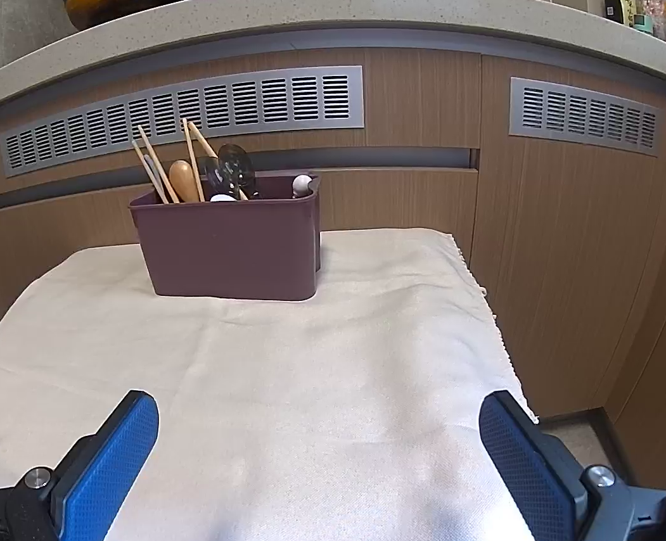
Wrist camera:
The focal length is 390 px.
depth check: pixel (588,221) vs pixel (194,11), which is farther Pixel (588,221), by depth.
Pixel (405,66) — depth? Roughly 42.6 cm from the viewpoint.
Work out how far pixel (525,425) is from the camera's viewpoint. I'd say 8.6 cm.
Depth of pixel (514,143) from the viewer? Close to 46.2 cm.
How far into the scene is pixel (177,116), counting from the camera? The camera is 45.4 cm from pixel (177,116).
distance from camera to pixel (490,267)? Depth: 54.6 cm.
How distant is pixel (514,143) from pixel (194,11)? ~44.0 cm
